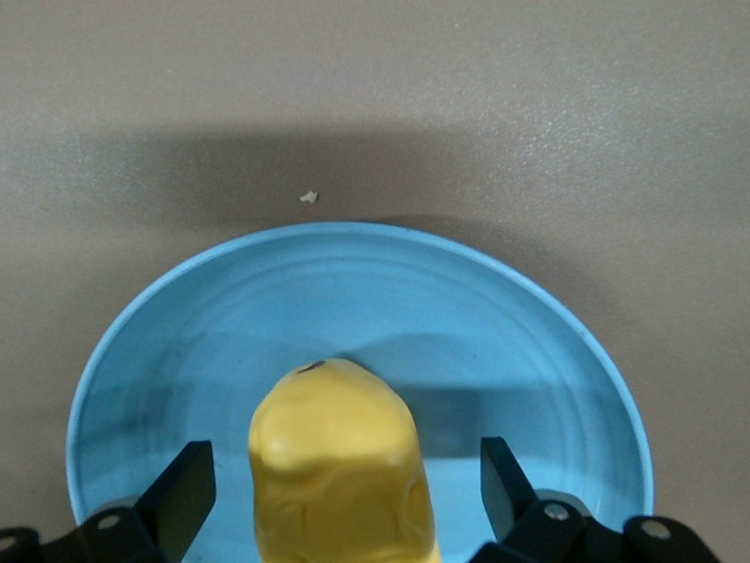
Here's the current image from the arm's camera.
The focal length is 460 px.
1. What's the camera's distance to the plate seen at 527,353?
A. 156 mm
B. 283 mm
A. 156 mm
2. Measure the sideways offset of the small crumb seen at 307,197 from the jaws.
Left: 13 mm.
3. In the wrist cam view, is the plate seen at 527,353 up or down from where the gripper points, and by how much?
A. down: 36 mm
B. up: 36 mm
B. up: 36 mm
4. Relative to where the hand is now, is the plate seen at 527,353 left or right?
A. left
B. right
B. right
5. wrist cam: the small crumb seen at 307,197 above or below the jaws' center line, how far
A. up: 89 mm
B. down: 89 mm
A. up: 89 mm
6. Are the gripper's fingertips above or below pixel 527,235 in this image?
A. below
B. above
A. below
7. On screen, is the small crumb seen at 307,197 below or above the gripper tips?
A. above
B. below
A. above
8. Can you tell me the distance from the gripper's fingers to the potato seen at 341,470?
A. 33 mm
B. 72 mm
A. 33 mm
